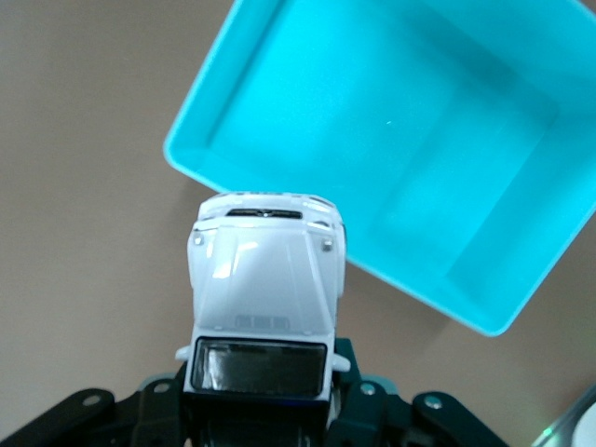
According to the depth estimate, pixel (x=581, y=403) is 48 cm from the camera.
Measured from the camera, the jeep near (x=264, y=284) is 10 cm away.
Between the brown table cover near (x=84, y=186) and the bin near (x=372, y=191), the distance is 29 cm.
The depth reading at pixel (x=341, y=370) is 13 cm.
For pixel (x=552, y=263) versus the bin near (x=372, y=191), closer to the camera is pixel (x=552, y=263).
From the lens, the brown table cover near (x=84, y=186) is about 34 cm away.
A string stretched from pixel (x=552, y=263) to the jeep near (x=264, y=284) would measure 31 cm.
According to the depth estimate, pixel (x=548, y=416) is 48 cm from the camera.
